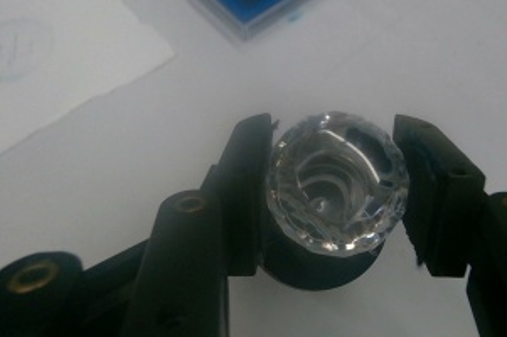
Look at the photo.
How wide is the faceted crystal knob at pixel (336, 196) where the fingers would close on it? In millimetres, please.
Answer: 33
